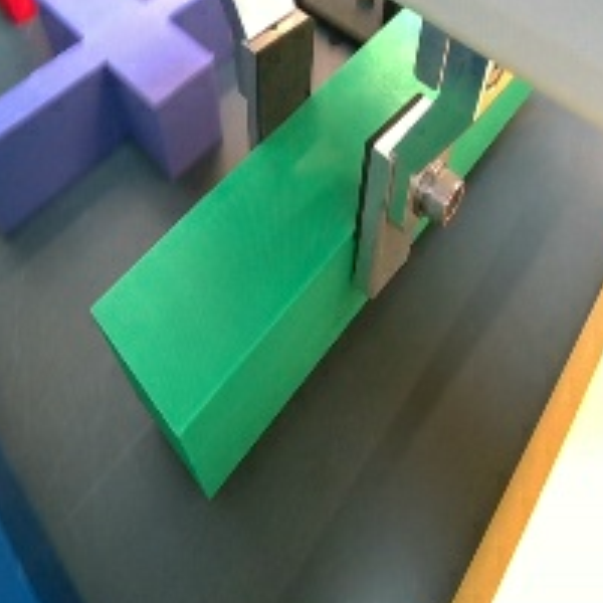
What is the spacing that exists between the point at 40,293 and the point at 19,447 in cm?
4.7

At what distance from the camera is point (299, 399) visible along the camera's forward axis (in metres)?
0.157

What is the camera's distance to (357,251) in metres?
0.144

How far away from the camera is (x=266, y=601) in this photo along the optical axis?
0.428 ft

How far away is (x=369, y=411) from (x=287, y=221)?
5.4 cm

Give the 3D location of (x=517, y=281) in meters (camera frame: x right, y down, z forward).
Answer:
(0.081, -0.006, 0.179)

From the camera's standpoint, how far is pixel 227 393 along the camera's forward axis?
0.123 m

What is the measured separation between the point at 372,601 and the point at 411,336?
6.8 cm

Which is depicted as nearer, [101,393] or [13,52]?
[101,393]

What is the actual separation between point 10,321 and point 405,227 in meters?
0.144

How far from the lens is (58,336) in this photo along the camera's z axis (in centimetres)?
16.9

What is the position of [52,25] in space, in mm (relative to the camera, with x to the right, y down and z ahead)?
(-116, -97, 218)

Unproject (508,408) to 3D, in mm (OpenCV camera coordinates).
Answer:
(68, 27, 156)

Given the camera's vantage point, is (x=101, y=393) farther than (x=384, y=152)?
Yes

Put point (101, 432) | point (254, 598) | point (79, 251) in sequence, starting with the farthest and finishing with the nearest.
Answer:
point (79, 251), point (101, 432), point (254, 598)

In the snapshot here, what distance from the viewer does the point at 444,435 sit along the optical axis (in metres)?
0.152

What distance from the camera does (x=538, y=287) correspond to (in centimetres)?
17.8

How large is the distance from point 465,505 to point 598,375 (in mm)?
55

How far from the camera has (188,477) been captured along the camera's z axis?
0.146 m

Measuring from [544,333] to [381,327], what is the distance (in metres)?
0.058

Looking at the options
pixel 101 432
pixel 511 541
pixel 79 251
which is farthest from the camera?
pixel 79 251

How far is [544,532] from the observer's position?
0.284ft

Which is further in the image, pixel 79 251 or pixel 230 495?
pixel 79 251
